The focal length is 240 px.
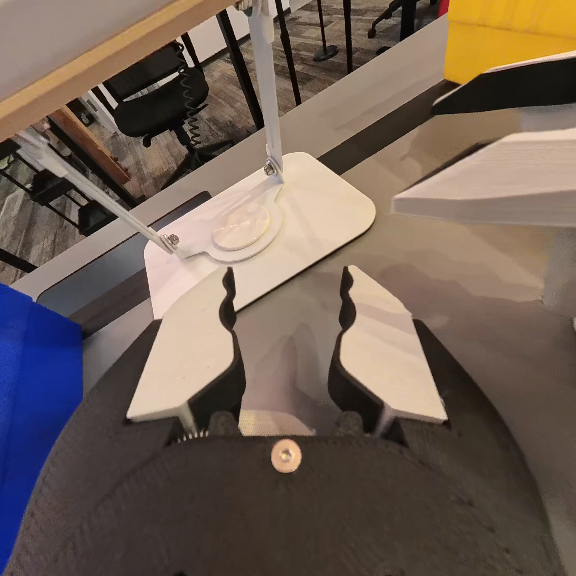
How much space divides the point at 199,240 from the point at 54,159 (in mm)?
138

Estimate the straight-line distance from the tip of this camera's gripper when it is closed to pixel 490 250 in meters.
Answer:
0.146

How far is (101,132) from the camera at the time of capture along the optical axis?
309.5 centimetres

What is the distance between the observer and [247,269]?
222 mm

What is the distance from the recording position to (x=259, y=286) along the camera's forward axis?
0.684ft

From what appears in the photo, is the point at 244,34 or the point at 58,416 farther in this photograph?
the point at 244,34

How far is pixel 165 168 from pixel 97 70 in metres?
2.397

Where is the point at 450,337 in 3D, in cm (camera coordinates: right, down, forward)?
(10.1, 3.1, 15.1)

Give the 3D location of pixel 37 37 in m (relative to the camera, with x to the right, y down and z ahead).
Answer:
(-0.090, -0.090, 0.087)

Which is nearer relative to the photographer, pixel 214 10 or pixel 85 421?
pixel 85 421

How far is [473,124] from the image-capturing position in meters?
0.238

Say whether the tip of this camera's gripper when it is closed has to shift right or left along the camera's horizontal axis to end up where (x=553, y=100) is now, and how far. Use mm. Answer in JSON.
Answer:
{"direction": "right", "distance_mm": 111}

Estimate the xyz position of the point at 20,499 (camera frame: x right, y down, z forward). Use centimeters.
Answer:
(-15.0, 11.8, 13.5)

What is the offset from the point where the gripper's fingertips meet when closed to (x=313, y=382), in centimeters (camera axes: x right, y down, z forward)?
(1.6, 7.3, 1.8)

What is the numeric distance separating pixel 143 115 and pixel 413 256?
160.7 cm

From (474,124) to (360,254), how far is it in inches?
7.29

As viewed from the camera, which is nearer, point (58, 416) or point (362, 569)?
point (362, 569)

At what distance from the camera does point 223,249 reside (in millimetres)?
239

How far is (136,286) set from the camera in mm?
263

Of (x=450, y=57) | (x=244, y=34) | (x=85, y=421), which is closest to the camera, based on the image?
(x=85, y=421)

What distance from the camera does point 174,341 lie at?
8.0 cm

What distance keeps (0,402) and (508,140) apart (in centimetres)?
27.0

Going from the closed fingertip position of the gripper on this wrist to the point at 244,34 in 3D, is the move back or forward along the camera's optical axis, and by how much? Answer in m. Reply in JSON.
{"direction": "forward", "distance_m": 3.176}

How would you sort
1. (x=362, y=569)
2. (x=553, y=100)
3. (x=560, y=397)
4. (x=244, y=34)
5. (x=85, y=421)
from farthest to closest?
(x=244, y=34) → (x=560, y=397) → (x=553, y=100) → (x=85, y=421) → (x=362, y=569)

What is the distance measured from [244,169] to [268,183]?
70mm

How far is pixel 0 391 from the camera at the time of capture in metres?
0.153

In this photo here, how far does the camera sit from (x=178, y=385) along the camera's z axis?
0.218 feet
